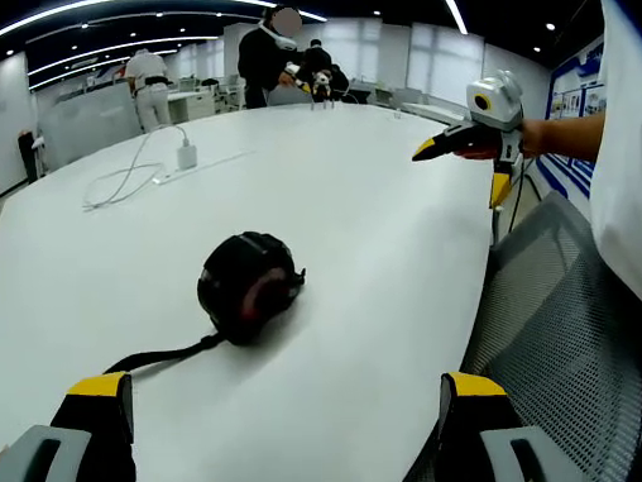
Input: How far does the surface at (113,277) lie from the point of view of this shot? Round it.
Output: 26 cm
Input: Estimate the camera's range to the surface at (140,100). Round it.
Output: 198 cm
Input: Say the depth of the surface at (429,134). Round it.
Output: 116 cm
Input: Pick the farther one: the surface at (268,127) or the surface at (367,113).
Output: the surface at (367,113)
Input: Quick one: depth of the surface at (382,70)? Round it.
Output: 480 cm
